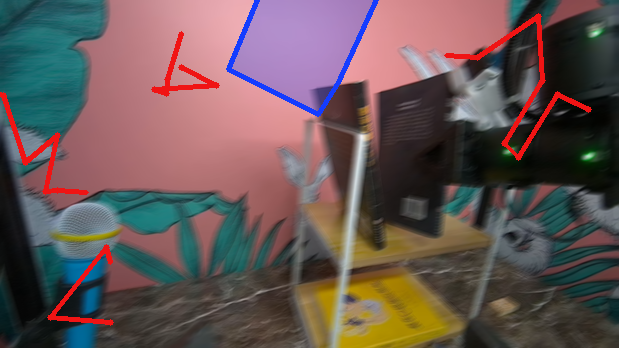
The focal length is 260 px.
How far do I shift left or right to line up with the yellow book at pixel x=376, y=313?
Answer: 79mm to the right.
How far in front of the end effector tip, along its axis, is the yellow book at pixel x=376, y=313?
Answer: Roughly 258mm.
